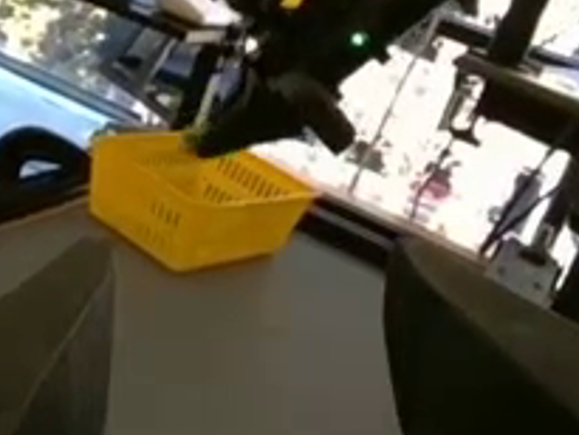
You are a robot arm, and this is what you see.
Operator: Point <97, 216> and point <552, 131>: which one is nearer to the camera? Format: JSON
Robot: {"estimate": "point <97, 216>"}
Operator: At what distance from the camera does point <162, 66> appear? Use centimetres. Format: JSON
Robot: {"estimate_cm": 290.9}
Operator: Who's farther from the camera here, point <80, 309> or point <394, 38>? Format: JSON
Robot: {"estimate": "point <394, 38>"}
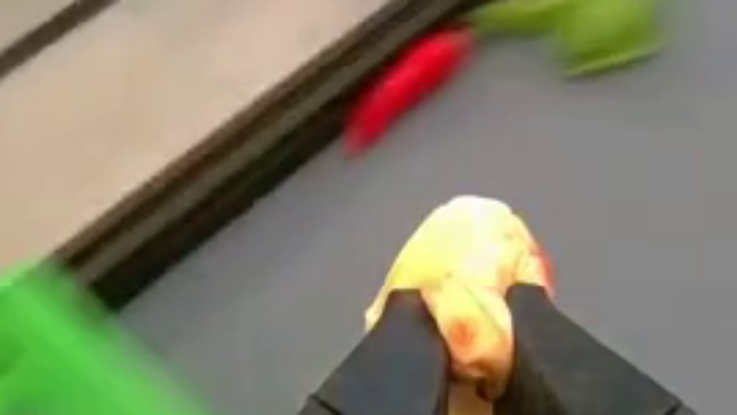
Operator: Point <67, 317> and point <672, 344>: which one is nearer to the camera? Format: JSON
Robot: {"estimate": "point <67, 317>"}
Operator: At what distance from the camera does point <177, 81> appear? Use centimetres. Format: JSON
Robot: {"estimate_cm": 152.3}
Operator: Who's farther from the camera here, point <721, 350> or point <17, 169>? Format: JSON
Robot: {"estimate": "point <17, 169>"}
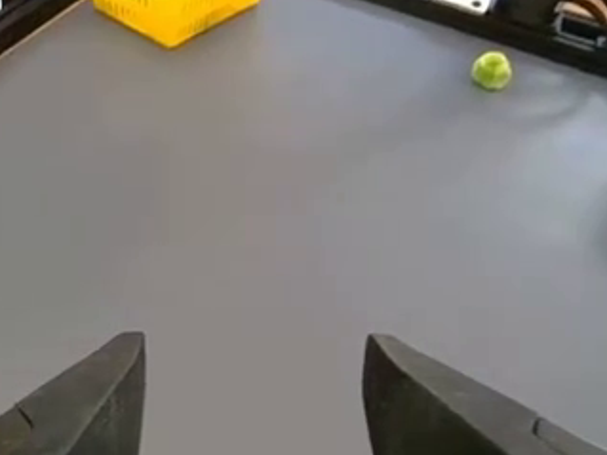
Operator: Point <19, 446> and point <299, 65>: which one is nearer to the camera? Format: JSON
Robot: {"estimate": "point <19, 446>"}
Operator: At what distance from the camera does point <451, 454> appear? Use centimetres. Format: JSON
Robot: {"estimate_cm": 7.5}
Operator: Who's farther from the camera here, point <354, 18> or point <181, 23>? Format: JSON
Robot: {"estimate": "point <354, 18>"}
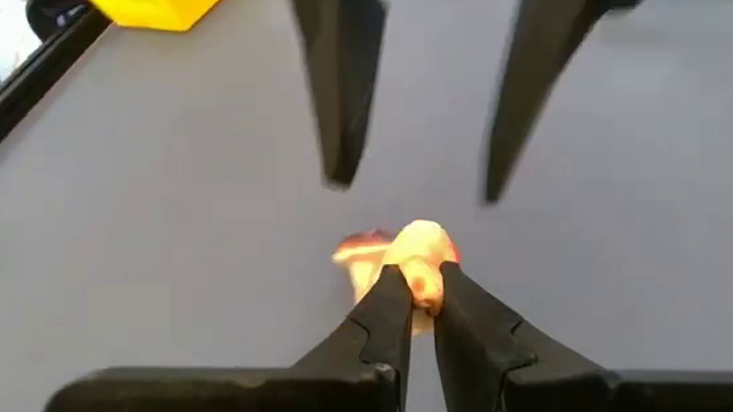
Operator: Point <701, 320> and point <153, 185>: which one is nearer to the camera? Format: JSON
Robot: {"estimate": "point <701, 320>"}
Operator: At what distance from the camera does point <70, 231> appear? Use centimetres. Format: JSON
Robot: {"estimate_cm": 27.2}
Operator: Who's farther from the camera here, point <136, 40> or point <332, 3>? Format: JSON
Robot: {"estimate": "point <136, 40>"}
